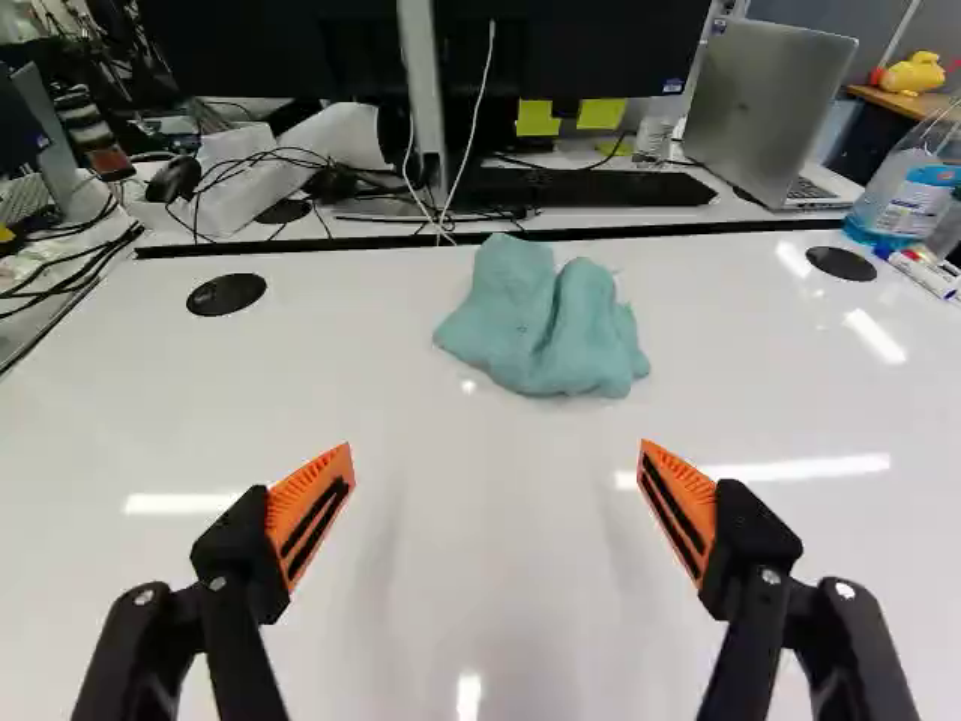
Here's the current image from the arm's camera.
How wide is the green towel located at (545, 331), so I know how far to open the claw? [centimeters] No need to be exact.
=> I'd put it at 21 cm.
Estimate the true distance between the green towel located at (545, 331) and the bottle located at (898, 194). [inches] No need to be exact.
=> Around 22 in.
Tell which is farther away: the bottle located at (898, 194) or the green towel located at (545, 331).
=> The more distant is the bottle.
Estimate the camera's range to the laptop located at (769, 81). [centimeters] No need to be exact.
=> I'd say 55 cm.
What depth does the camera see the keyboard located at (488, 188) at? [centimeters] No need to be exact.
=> About 57 cm from the camera.
